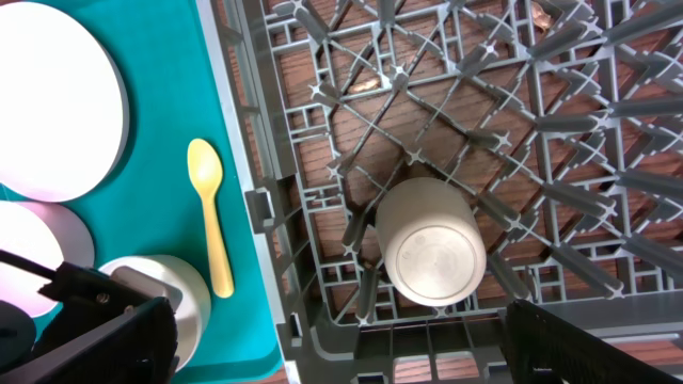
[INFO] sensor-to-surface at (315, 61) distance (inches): 11.4
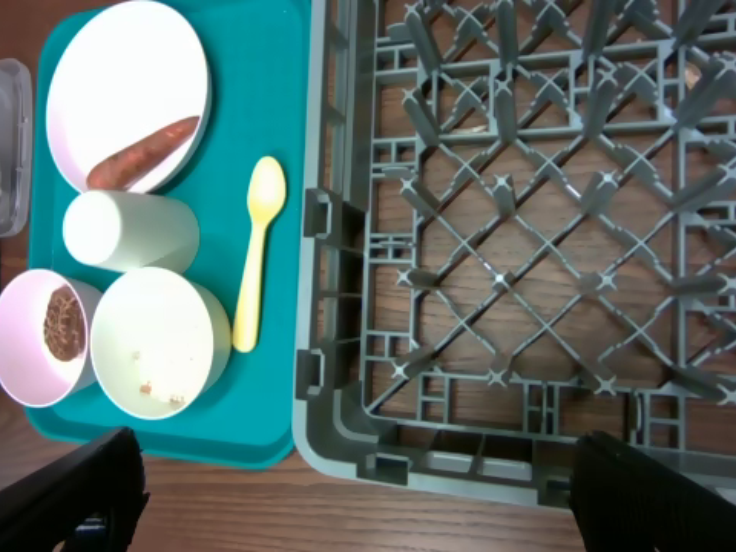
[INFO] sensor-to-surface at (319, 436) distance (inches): 11.8
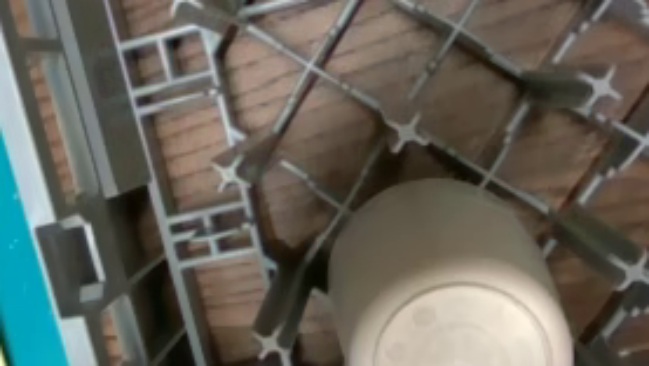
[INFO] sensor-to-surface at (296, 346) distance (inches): 12.6
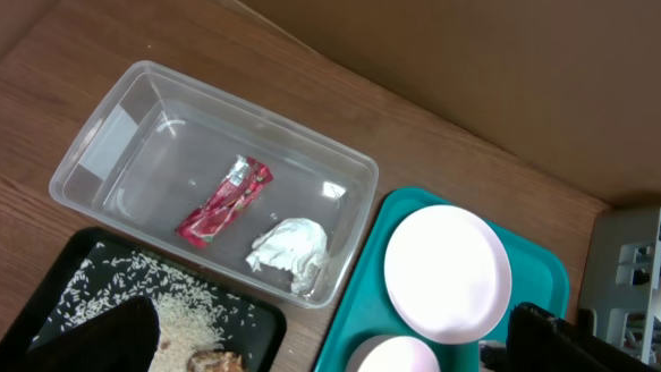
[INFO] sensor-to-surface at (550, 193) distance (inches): 23.5
